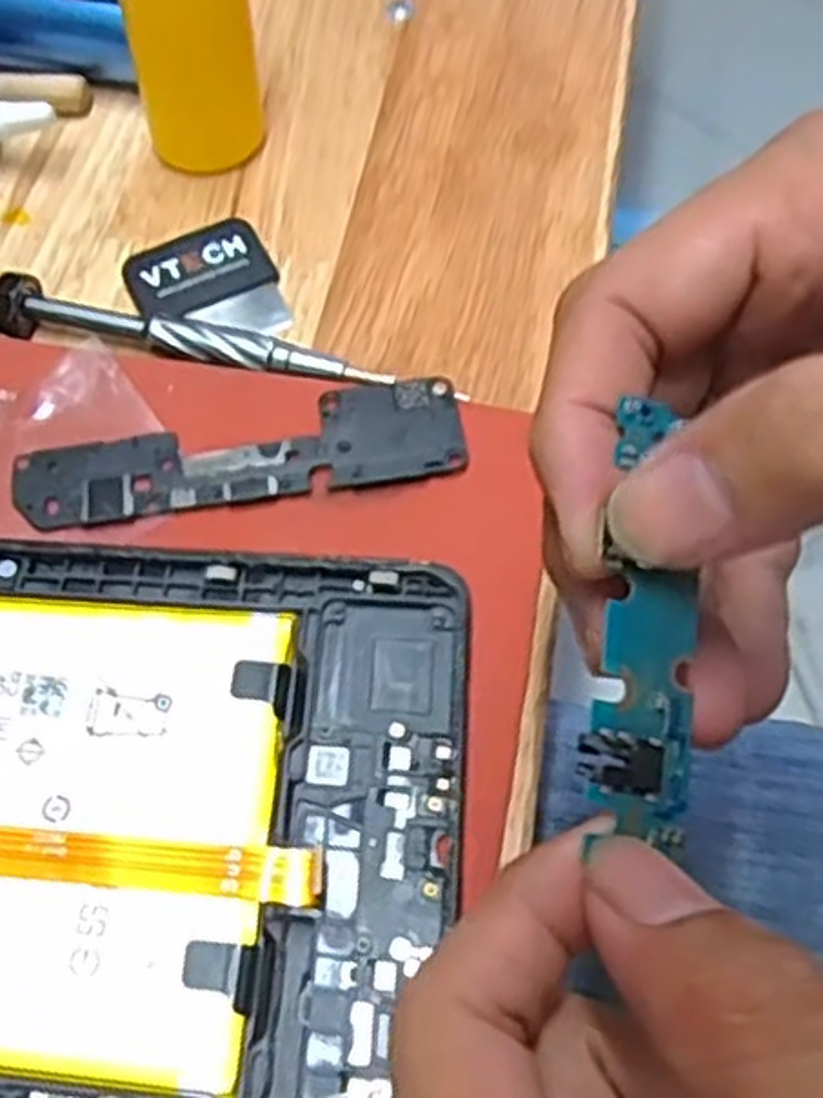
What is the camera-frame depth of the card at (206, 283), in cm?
31.6
